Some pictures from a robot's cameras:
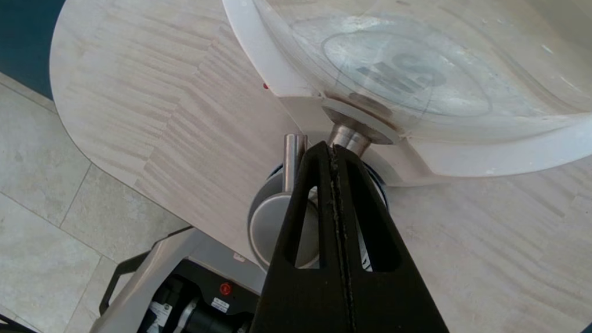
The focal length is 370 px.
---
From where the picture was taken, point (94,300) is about 121.3 centimeters away.
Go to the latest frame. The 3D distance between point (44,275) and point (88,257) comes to 18.6 centimeters.
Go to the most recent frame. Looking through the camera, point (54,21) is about 73.8 centimeters away.
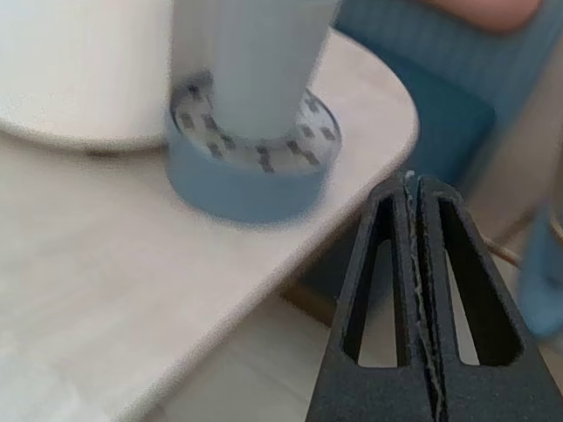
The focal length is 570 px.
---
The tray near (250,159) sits 38.7 centimeters from the camera.
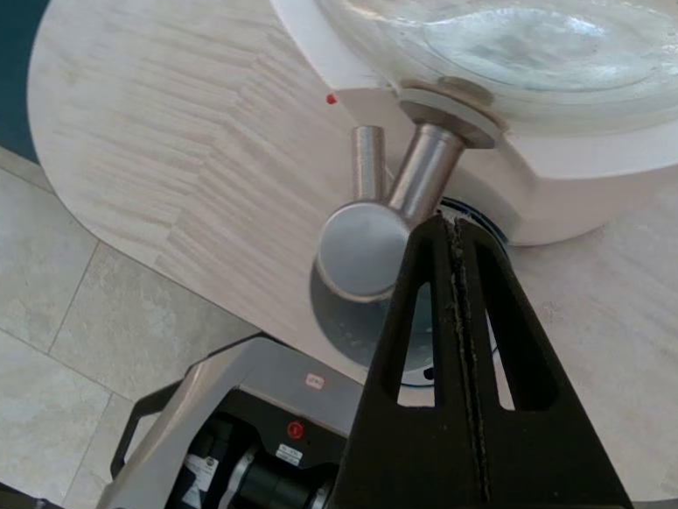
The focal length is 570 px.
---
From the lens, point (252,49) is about 42.4 centimeters away.
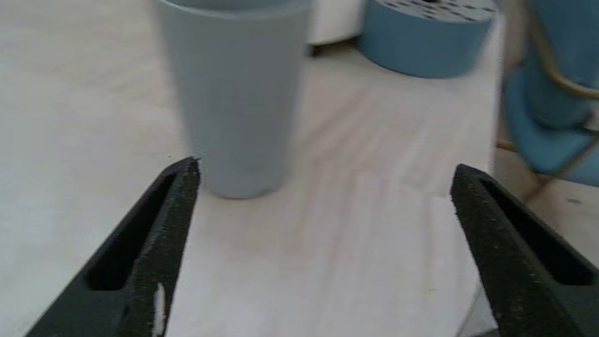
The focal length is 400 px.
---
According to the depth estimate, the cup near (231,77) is 17.7 centimeters from the camera.
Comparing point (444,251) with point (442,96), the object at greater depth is point (442,96).
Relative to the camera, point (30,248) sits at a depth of 19.7 centimeters.
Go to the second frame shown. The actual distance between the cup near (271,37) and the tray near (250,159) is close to 8.6 centimeters.
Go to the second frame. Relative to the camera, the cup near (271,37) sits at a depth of 33.5 centimeters.
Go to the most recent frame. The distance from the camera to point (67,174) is 24.0 centimeters.
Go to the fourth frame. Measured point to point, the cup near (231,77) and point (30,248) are 13.6 centimeters apart.
